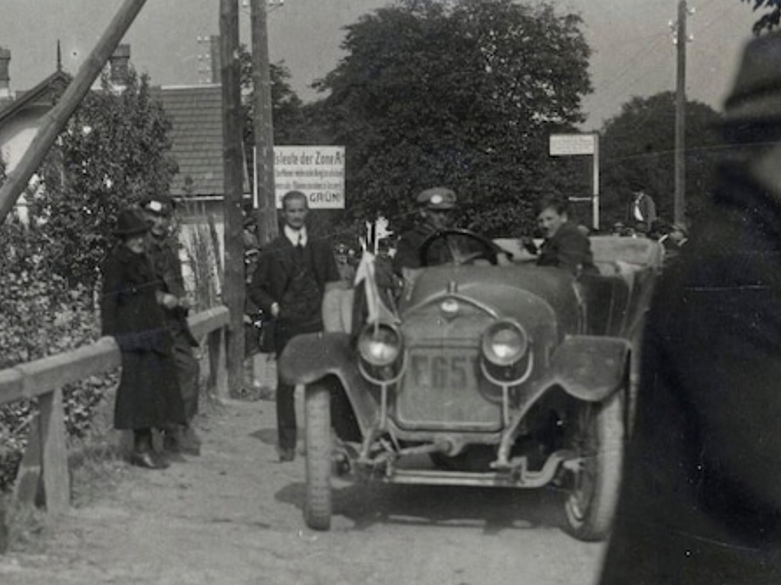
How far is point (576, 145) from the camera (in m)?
9.328
